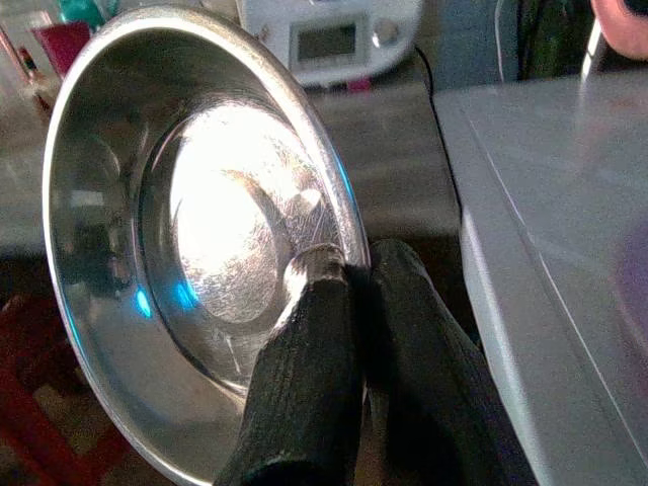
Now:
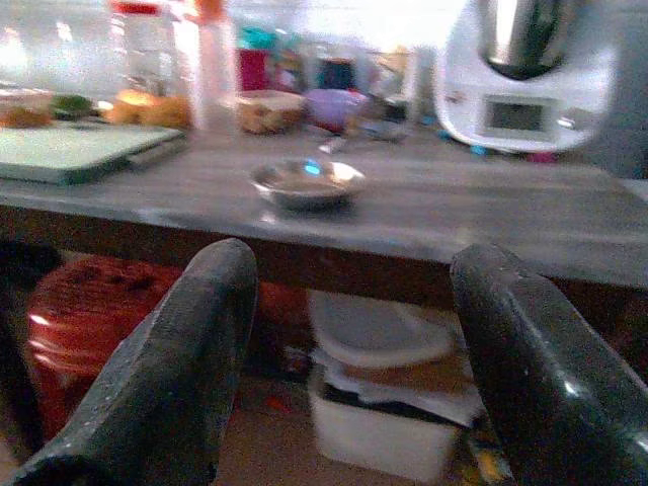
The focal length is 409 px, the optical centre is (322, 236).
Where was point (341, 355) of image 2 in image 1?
hidden
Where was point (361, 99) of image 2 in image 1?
hidden
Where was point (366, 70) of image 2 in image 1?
hidden
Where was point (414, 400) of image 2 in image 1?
hidden
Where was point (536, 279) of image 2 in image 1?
on the gripper
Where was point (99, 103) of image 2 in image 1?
out of view
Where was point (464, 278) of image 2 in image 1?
on the gripper
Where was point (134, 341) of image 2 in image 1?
on the gripper
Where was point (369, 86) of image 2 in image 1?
hidden
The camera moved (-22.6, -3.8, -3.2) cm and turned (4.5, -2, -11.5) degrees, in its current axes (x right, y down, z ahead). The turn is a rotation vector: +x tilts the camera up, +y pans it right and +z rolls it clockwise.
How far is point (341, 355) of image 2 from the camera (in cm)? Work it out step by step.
In image 1: hidden, so can't triangulate
Depth ~ 81.2 cm
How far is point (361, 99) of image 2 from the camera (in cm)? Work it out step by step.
In image 1: hidden, so can't triangulate
Depth ~ 79.1 cm
